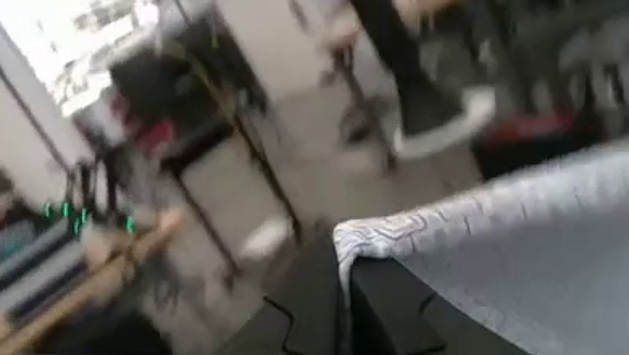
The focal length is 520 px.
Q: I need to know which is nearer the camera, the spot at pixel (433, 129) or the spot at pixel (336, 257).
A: The spot at pixel (336, 257).
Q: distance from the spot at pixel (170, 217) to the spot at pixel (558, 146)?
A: 5.5 feet.
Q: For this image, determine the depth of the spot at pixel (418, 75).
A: 6.3 feet.
